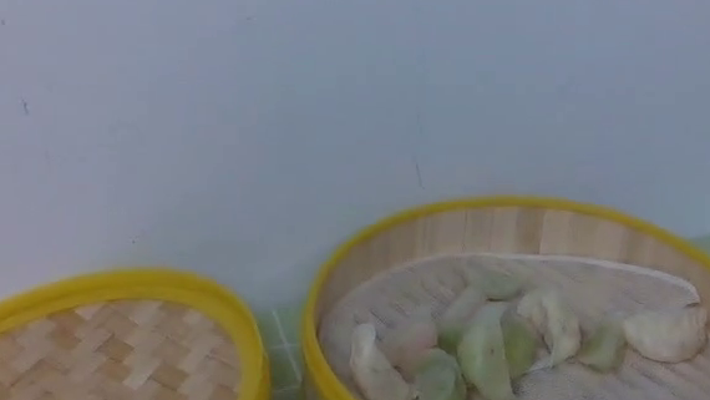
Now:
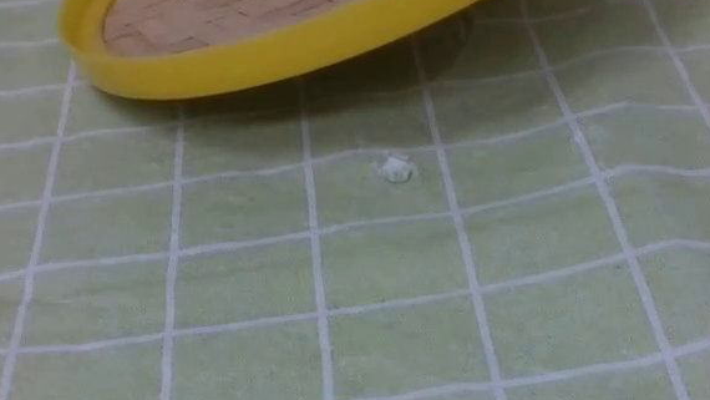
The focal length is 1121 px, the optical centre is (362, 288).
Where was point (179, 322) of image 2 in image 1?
out of view
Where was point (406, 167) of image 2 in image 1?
out of view
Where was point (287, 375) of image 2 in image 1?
out of view
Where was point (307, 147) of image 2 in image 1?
out of view
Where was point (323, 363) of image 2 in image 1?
out of view
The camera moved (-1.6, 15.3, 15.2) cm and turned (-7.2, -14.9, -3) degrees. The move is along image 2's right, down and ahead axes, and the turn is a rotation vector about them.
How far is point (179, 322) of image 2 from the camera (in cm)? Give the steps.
Same point in image 1: out of view, so can't triangulate
Depth ≈ 35.2 cm
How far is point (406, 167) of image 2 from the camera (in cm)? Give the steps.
Same point in image 1: out of view, so can't triangulate
Depth ≈ 39.8 cm
